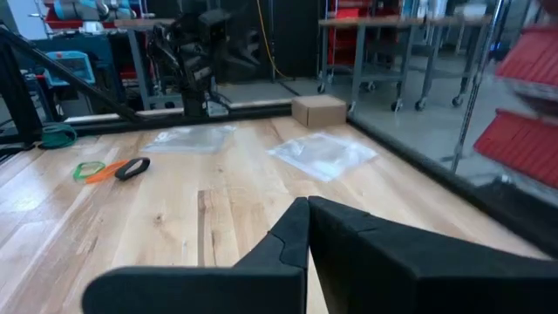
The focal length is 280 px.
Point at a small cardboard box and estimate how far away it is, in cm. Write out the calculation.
Location: (318, 110)
Edge pixels: (292, 113), (346, 109)
Span in the image = sqrt((346 - 292)**2 + (113 - 109)**2) = 54 px
Real span ~ 13.7 cm
Depth = focal length * real span / span in the image = 280 * 13.7 / 54 = 71.0 cm
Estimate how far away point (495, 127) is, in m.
1.27
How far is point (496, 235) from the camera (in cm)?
33.0
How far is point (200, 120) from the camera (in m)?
0.71
